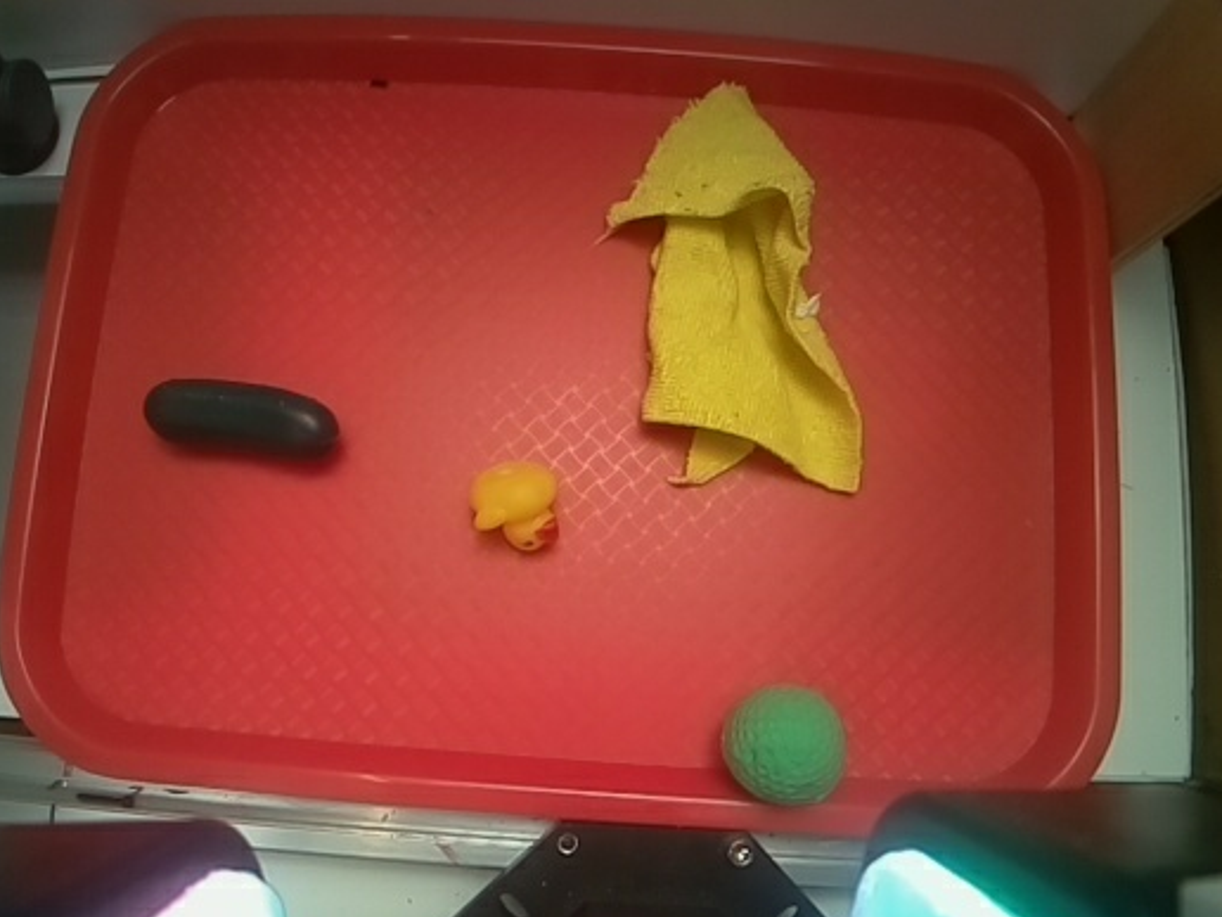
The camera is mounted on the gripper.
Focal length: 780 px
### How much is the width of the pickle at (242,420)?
2.7cm

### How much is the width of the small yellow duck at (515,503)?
3.1cm

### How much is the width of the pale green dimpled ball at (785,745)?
4.2cm

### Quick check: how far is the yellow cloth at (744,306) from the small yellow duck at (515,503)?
12.0cm

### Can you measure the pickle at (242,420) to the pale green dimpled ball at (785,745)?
22.5cm

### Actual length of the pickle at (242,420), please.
7.6cm

